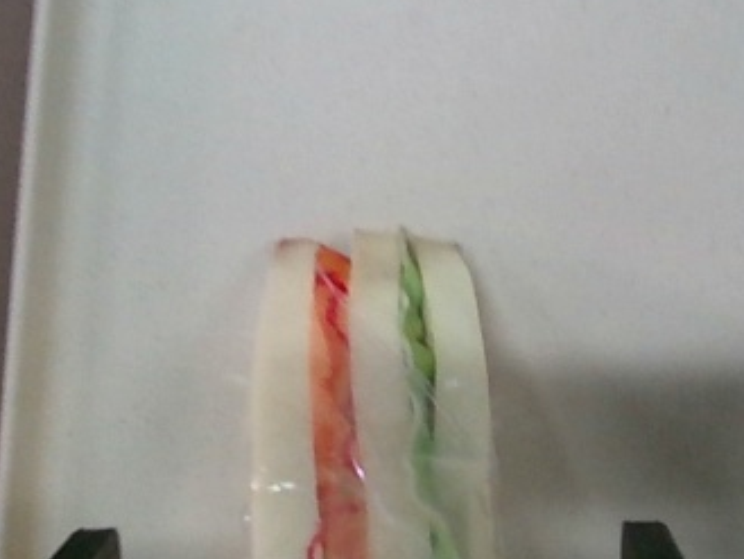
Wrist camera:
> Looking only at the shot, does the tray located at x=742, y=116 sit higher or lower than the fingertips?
Higher.
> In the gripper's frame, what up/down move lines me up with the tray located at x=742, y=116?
Up by 68 mm.
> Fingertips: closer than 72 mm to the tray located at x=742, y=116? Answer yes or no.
No.
